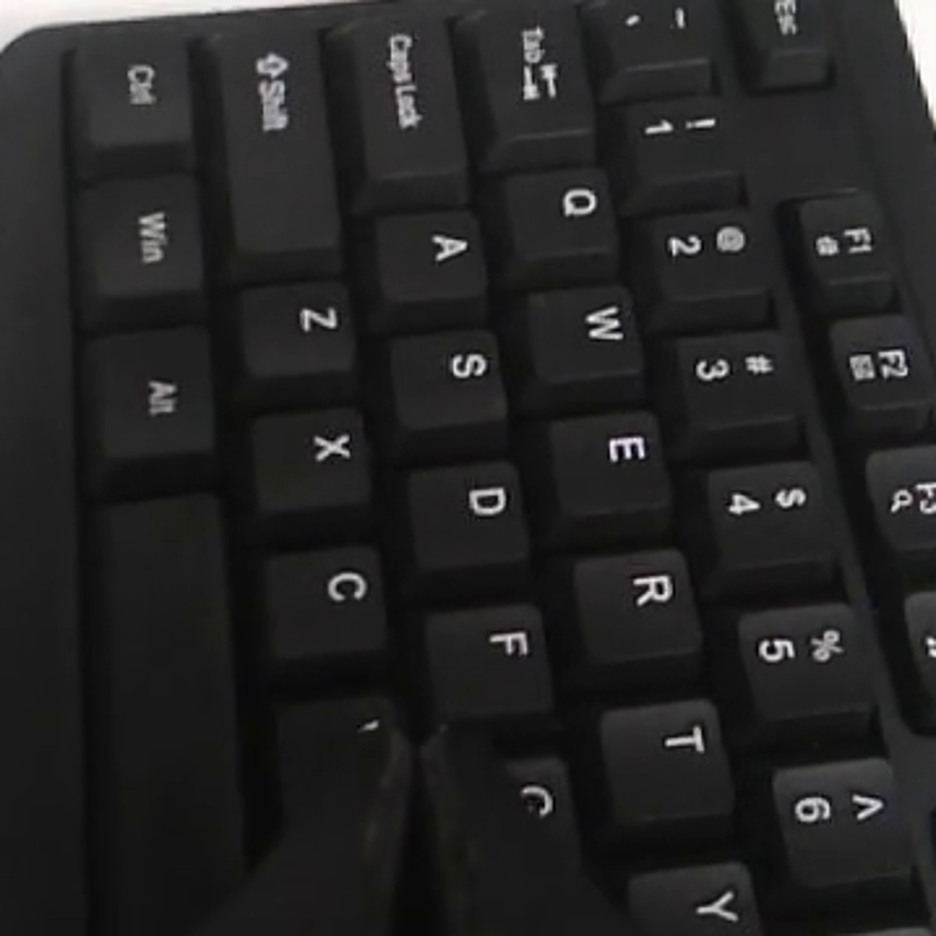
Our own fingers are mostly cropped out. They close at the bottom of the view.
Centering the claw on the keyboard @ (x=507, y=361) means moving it 14 mm right and 35 mm up.
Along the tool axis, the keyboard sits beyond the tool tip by 69 mm.
